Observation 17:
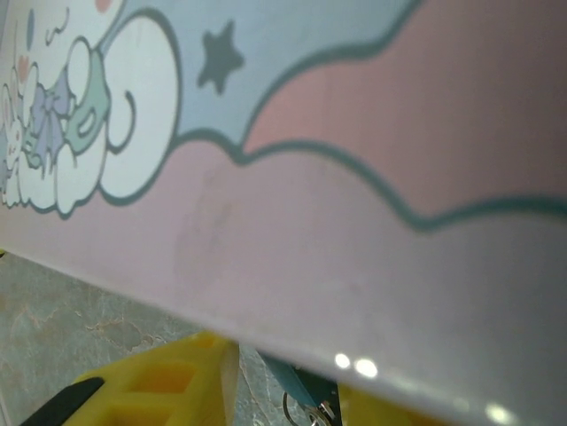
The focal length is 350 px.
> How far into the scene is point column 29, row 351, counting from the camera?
13.4 inches
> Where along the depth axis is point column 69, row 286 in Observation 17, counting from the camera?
10.6 inches
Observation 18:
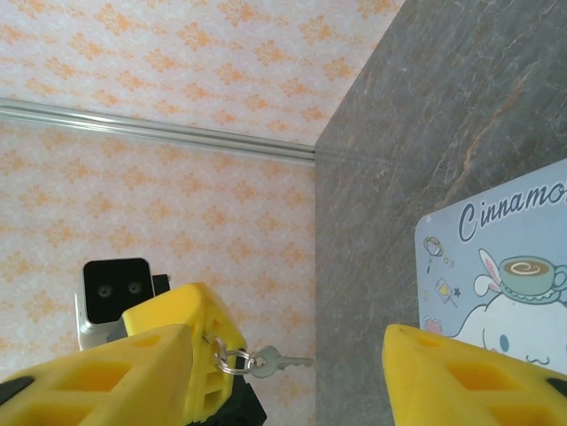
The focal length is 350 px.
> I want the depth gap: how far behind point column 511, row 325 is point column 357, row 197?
15.1 inches
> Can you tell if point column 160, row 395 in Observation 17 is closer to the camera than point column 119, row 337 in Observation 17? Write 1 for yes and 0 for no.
1
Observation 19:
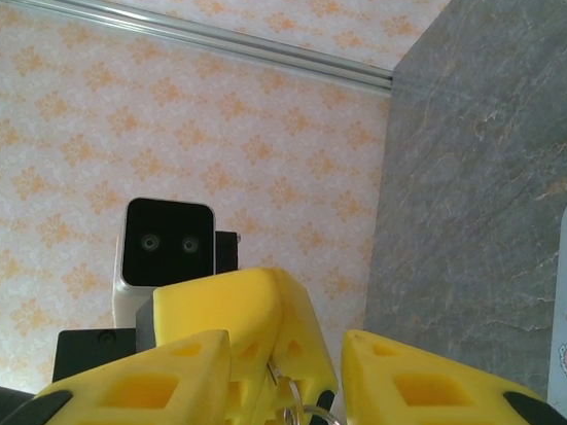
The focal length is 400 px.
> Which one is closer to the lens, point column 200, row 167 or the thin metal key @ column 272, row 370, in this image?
The thin metal key @ column 272, row 370
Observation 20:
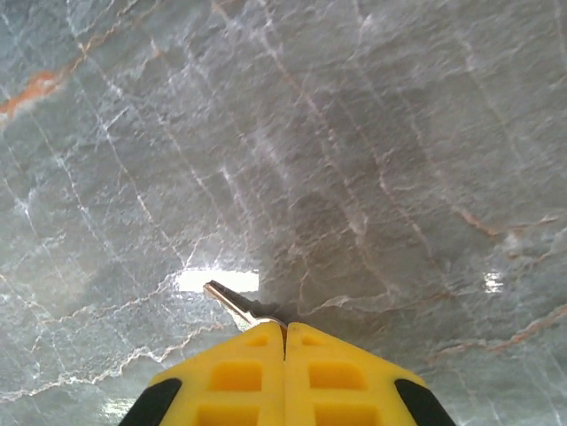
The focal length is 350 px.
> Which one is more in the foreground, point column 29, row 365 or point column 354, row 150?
Point column 354, row 150
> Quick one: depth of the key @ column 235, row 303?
3.9 inches
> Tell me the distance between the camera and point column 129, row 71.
3.5 inches
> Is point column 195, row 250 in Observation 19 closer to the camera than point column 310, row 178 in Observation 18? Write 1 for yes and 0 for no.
1
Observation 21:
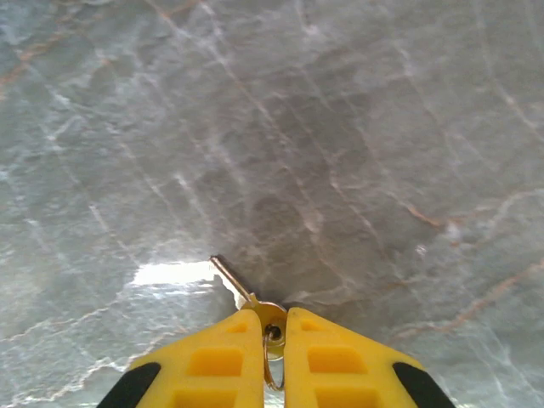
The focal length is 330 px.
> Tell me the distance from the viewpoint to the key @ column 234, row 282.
3.6 inches
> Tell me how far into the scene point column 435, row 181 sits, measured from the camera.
3.2 inches
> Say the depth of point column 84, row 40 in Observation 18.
22.7 inches
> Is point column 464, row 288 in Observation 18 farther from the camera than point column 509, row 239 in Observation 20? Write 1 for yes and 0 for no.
1
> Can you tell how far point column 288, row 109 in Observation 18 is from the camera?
28.9 inches
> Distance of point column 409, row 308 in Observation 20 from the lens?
3.5 inches
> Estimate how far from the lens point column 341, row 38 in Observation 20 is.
3.0 inches
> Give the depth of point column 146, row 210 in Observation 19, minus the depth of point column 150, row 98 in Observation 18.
-20.9 inches
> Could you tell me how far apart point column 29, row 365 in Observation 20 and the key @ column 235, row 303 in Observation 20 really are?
3.4 inches
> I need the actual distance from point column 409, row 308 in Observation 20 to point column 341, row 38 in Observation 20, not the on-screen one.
2.7 inches
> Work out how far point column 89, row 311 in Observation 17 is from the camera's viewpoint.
9.5 inches
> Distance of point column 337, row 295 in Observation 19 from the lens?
28.6 inches
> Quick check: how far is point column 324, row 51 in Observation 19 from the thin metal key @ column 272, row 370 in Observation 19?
29.0 inches
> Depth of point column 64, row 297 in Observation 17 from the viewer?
10.8 inches
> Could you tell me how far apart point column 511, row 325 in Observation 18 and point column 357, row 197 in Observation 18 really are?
15.5 inches
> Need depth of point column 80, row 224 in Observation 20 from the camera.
4.1 inches
